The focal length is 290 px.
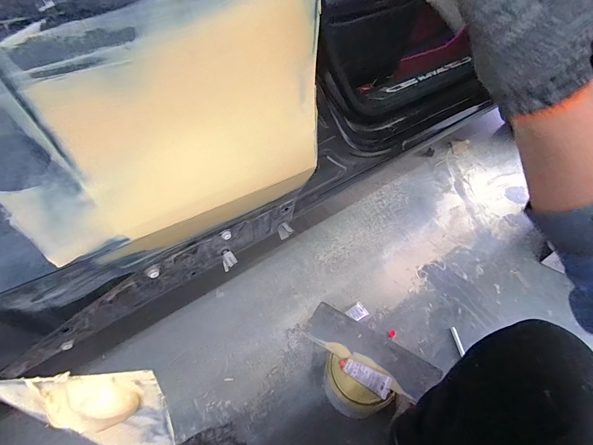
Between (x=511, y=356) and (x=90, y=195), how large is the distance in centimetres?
58.9

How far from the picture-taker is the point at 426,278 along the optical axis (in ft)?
3.12

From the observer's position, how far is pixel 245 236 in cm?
56.4

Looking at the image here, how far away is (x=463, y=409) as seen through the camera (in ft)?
1.53

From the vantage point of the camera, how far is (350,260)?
1.00 m

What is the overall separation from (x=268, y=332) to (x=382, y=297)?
36.2 cm

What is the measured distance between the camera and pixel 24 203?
26.8 centimetres

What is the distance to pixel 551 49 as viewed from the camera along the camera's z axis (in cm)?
17.8

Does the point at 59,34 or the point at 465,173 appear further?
the point at 465,173

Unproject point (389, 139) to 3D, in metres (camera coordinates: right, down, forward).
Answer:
(0.244, -0.219, 0.770)

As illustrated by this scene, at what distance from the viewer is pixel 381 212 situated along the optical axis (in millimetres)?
1130

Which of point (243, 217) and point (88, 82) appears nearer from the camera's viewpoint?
point (88, 82)

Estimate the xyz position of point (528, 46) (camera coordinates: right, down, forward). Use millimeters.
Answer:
(139, -105, 176)

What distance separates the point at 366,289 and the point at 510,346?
499mm

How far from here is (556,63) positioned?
0.602 feet

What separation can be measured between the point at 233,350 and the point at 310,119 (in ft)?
2.20

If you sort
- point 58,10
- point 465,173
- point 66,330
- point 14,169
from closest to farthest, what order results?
point 58,10 < point 14,169 < point 66,330 < point 465,173

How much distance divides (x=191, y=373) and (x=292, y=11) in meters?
0.83

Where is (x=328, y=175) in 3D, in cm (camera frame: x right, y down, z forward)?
(7.3, -10.6, 66.1)

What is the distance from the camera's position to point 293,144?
0.43 metres

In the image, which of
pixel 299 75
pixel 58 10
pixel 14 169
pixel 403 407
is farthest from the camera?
pixel 403 407

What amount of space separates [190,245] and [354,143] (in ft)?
1.38

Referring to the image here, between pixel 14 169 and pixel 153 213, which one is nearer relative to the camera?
pixel 14 169
